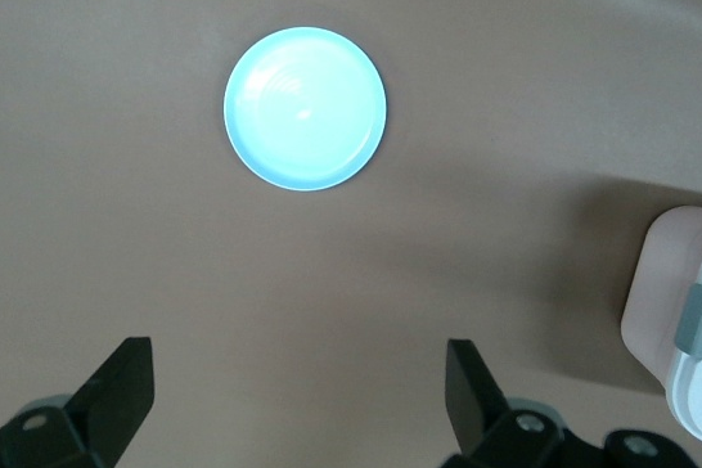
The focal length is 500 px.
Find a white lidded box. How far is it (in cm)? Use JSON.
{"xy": [693, 315], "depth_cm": 45.6}
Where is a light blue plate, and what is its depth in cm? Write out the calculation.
Location: (304, 108)
Opposite edges: (305, 27), (305, 190)
Apparent span = 190 - 27 = 163 px
Real span ≈ 18.7 cm
Depth = focal length · real span / apparent span = 500 · 18.7 / 163 = 57.4 cm
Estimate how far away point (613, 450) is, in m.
0.097
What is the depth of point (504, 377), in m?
0.627
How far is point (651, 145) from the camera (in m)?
0.586
